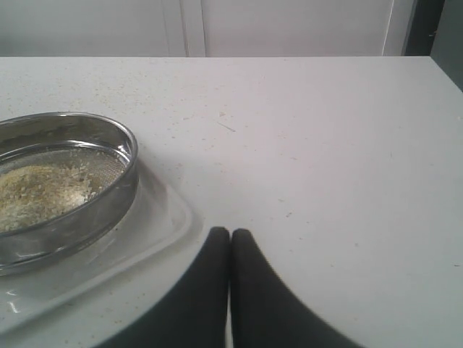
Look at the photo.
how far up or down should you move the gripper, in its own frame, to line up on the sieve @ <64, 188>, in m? You'd move 0.089 metres down.
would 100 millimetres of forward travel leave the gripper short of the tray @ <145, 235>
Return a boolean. true
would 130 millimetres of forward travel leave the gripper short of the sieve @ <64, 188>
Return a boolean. true
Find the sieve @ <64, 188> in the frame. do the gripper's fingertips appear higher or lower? In the frame, the gripper's fingertips appear lower than the sieve @ <64, 188>.
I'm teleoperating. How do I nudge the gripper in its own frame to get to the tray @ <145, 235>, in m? Shift 0.080 metres to the left, 0.118 metres down and 0.198 metres forward.
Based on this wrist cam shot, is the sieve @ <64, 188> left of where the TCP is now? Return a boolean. true
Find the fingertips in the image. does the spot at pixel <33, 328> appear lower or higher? The spot at pixel <33, 328> is lower in the image.
